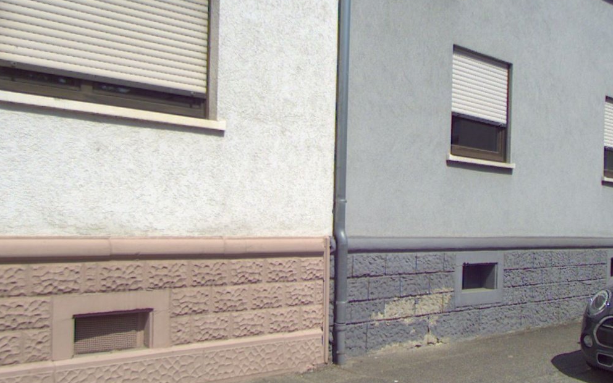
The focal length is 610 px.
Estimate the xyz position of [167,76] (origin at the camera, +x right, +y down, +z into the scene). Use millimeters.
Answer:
(-1171, -931, 5249)

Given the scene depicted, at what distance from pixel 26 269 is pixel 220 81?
2188 millimetres

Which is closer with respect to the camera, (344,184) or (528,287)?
(344,184)

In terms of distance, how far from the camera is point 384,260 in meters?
6.56

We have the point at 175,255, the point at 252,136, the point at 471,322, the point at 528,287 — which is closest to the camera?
the point at 175,255

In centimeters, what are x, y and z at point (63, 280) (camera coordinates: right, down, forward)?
(-178, 63, 450)

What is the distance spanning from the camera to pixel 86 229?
4.68m

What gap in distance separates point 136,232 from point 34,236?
77cm

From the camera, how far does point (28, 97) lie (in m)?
4.40

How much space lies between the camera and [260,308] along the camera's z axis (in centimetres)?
557

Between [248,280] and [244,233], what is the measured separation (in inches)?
16.3

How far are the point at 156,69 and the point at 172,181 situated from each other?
3.01 feet

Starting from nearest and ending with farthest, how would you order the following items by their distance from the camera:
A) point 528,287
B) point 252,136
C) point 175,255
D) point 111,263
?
1. point 111,263
2. point 175,255
3. point 252,136
4. point 528,287

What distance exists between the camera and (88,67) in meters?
4.86

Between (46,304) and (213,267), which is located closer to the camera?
(46,304)

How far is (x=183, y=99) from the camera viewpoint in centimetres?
571

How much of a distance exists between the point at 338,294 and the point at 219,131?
1983 millimetres

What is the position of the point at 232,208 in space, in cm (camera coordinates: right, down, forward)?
(-66, 15, 546)

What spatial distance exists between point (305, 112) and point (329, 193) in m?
0.81

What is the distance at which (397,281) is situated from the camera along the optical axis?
21.9 ft

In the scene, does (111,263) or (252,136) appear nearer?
(111,263)

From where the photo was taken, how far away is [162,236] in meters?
5.01

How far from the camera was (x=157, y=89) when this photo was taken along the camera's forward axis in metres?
5.46
